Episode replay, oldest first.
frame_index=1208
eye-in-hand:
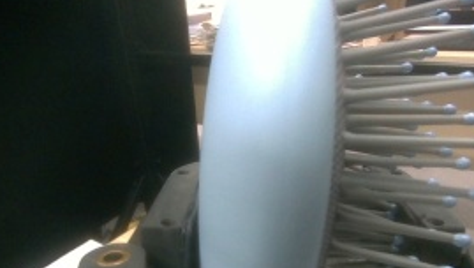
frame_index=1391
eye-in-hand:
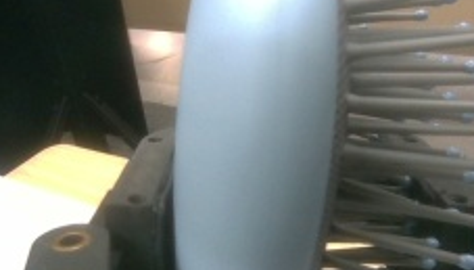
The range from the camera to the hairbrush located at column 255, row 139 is 6cm.
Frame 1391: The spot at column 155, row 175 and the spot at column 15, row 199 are 42cm apart.
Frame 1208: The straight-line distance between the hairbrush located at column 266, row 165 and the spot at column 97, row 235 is 160cm.
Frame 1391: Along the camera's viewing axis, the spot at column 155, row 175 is 9cm out.
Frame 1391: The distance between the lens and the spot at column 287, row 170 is 6cm.
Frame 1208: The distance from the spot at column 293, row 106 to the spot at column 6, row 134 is 136cm.
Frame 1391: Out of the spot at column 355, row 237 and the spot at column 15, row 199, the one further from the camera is the spot at column 15, row 199.
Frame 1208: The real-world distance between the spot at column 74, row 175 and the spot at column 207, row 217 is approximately 146cm.
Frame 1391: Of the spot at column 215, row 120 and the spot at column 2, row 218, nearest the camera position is the spot at column 215, row 120.
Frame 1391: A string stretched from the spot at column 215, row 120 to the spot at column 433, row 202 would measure 4cm.
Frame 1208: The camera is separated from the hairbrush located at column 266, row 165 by 6cm.
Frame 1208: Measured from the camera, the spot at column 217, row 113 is 7cm away.
